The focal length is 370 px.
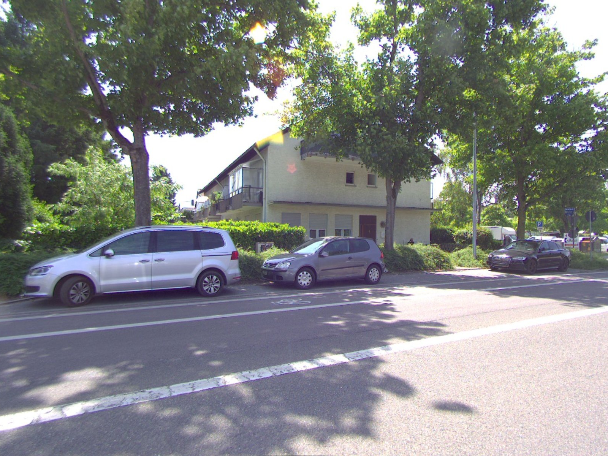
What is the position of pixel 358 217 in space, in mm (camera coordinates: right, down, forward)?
(3578, -682, 24627)

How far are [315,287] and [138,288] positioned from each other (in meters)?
4.64

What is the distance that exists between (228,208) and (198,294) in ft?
63.2

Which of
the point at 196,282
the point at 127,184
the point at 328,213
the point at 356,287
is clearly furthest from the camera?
the point at 328,213

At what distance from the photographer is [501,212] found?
60156 mm

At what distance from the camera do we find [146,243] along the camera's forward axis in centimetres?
852

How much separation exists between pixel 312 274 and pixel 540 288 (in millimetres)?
6304

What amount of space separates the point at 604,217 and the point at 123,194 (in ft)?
256

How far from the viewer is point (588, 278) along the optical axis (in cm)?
1315

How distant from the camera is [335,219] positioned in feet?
78.9

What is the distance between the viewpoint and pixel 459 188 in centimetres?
3219

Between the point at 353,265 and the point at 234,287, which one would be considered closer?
the point at 234,287

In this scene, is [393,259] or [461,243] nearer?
[393,259]

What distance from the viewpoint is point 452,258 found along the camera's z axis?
1909 cm

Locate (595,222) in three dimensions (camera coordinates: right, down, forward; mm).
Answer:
(51035, -952, 65863)

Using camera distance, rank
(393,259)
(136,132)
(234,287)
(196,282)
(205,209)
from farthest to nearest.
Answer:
(205,209) → (393,259) → (136,132) → (234,287) → (196,282)

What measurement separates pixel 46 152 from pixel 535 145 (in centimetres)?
2788

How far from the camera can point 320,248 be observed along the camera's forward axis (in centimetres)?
1104

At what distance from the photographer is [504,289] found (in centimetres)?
1012

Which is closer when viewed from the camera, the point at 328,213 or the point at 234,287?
the point at 234,287

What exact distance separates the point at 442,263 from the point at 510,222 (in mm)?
50858

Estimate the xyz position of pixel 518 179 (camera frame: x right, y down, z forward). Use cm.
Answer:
(1222, -263, 2145)

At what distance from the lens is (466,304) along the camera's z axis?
7774mm
